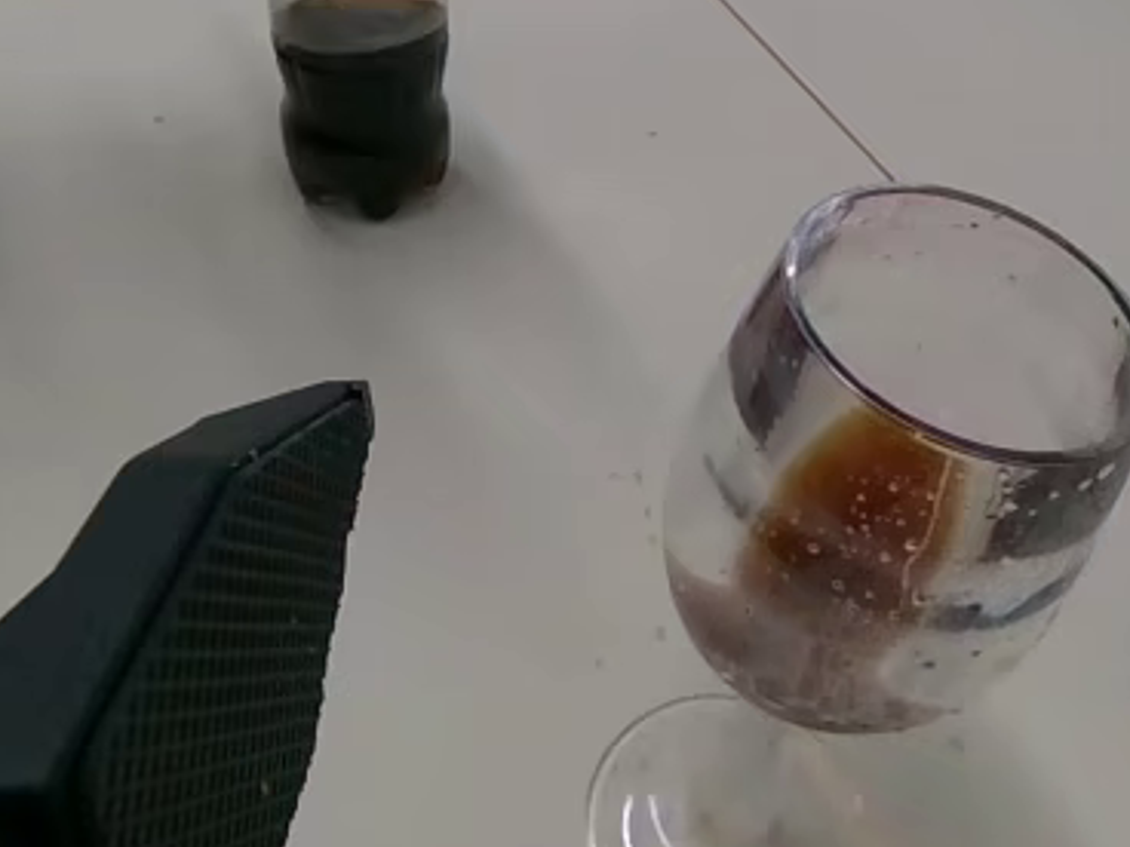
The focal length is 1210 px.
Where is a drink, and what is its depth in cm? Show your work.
Position in the image: (366, 121)
Endpoints: (284, 102), (443, 102)
Apparent span = 443 - 284 = 159 px
Physical span ≈ 5.4 cm
Distance from the camera = focal length · physical span / apparent span = 1210 · 5.4 / 159 = 41.1 cm
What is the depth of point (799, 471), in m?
0.174
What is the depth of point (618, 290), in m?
0.423
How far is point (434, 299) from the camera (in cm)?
41.1
